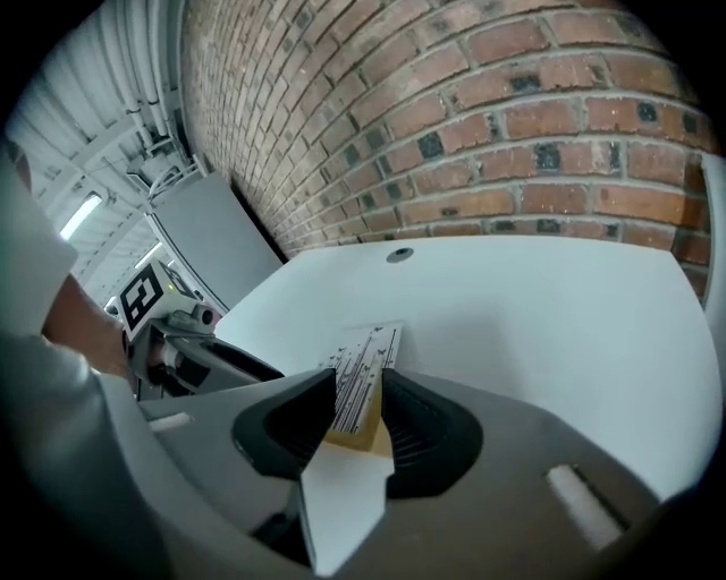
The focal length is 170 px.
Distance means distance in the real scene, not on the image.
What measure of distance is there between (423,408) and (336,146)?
0.488 m

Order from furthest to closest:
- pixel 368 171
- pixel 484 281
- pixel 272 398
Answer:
pixel 368 171 → pixel 484 281 → pixel 272 398

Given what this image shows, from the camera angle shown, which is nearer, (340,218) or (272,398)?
(272,398)

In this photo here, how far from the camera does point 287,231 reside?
888mm

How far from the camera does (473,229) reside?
283mm

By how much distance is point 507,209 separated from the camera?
216 millimetres

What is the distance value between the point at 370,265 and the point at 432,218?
167 mm

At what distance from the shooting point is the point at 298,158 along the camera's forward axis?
433 millimetres

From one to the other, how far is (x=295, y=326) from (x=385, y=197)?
34.4 centimetres

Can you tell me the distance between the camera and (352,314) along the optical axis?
0.869 feet

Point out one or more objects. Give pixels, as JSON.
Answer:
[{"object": "brick wall", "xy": [511, 113]}]

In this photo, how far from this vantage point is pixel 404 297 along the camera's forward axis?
0.785 ft

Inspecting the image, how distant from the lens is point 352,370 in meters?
0.157

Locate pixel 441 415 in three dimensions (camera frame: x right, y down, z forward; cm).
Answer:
(3.2, 5.1, 5.6)

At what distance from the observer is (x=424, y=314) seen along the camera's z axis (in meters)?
0.197

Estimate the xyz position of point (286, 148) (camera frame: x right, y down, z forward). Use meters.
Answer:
(-0.244, -0.449, 0.432)

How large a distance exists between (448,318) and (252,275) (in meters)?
1.230

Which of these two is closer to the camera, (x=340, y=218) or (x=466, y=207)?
(x=466, y=207)
